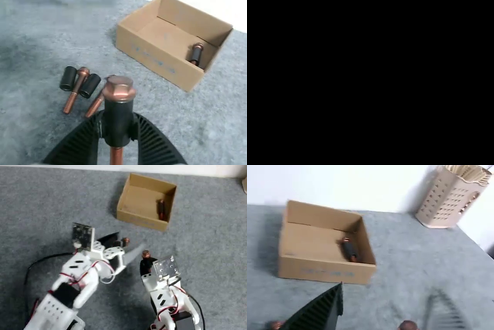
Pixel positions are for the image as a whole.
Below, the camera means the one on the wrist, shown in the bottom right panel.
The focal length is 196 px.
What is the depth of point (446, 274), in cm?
45.2
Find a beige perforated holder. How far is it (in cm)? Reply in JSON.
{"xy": [452, 192], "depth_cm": 52.3}
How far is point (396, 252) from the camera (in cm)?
45.4
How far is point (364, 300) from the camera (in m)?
0.33
